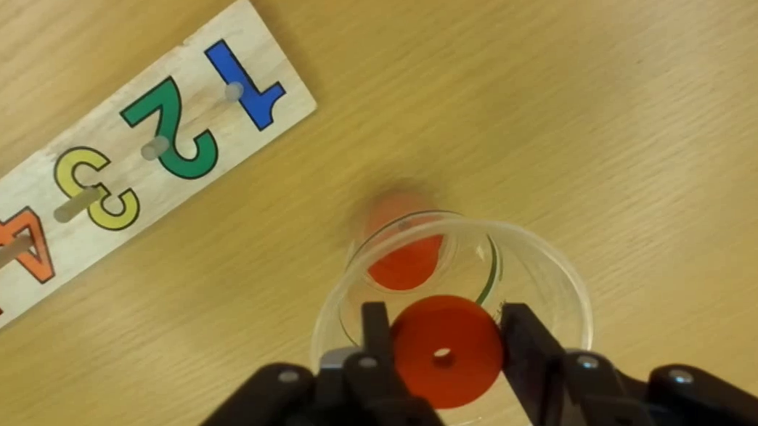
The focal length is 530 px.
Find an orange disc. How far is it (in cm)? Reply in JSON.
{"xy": [443, 331], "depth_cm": 16.7}
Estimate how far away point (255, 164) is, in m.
0.255
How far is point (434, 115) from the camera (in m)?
0.253
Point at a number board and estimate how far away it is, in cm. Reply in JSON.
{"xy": [171, 104], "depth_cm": 23.0}
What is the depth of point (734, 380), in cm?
33.6
